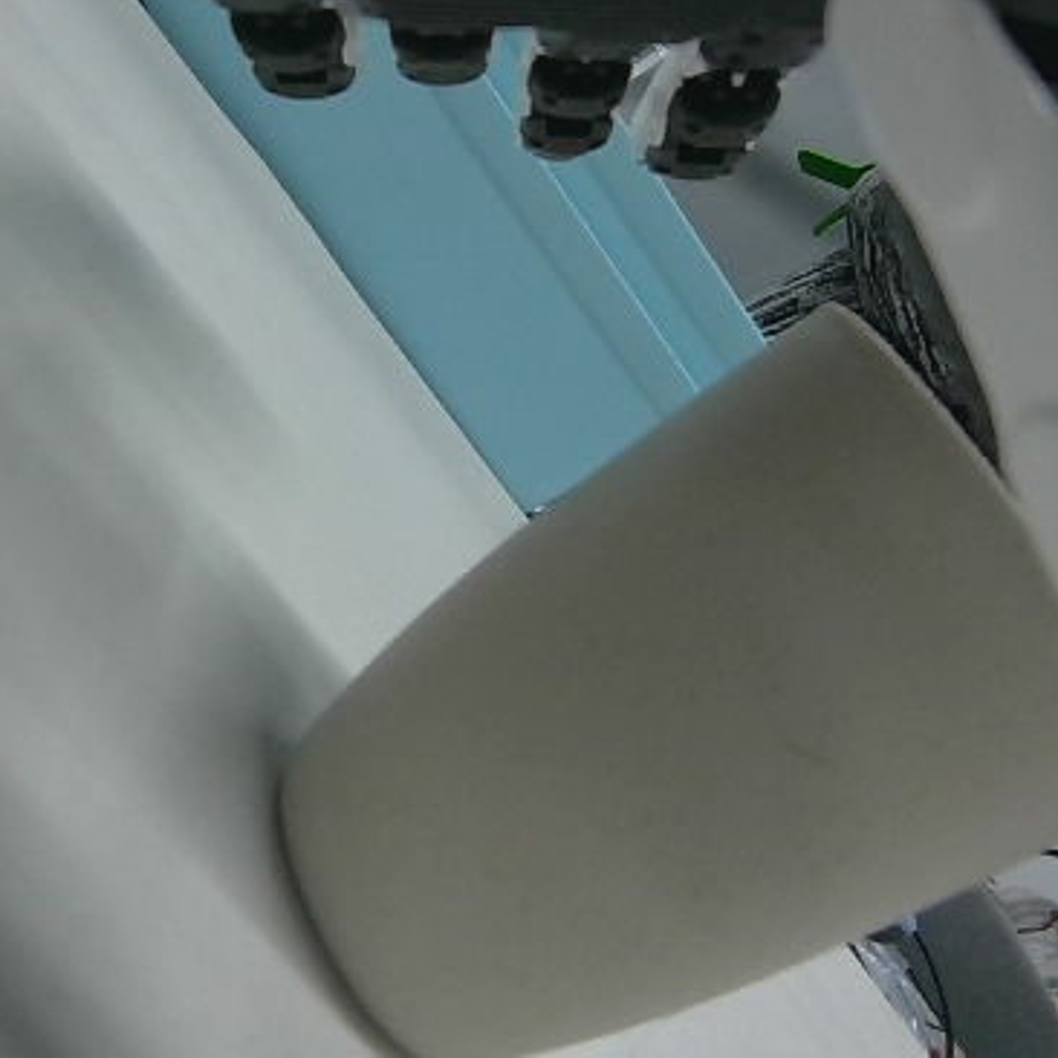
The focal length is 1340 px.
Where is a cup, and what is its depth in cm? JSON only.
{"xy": [700, 750], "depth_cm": 16.0}
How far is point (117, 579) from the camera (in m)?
0.195
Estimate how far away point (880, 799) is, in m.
0.156
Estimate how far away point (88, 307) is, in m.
0.252
